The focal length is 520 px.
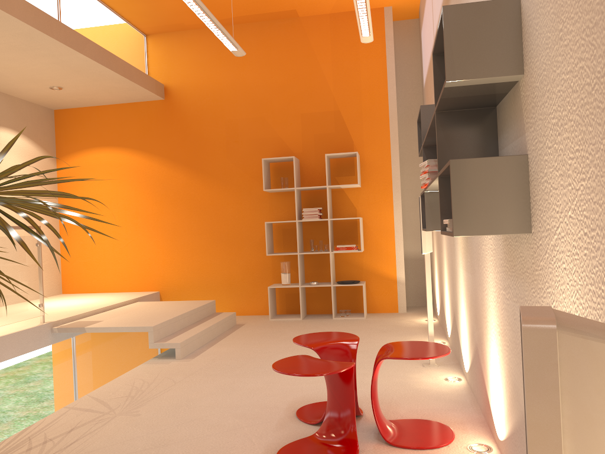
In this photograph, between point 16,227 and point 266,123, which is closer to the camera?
point 16,227

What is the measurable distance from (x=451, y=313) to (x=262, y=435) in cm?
225

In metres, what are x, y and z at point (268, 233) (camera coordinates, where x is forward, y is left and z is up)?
(6.56, 0.43, -0.08)

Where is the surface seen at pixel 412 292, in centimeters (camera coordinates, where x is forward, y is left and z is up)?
(704, -147, -88)

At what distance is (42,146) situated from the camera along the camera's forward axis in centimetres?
712

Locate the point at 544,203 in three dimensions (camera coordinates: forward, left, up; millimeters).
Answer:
(1581, -730, 70)

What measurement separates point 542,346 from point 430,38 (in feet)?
17.4

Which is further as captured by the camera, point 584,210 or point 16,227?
point 16,227

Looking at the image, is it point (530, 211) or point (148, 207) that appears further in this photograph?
point (148, 207)

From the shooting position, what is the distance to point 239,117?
6.93 m

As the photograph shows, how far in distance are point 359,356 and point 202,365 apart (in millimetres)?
1328

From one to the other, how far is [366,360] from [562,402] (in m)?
3.96

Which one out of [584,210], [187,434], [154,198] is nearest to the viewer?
[584,210]

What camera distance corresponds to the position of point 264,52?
687 centimetres

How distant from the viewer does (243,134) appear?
6.92 metres

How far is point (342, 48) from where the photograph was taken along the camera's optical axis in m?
6.69

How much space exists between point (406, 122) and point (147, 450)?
216 inches

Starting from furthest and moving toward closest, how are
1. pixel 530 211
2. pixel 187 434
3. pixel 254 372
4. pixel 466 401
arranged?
pixel 254 372
pixel 466 401
pixel 187 434
pixel 530 211

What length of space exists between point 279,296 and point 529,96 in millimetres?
5415

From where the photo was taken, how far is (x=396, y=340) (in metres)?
5.03

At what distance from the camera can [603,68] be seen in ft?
3.62

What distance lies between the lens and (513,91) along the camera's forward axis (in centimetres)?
190

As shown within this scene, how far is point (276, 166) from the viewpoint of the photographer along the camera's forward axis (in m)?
6.84
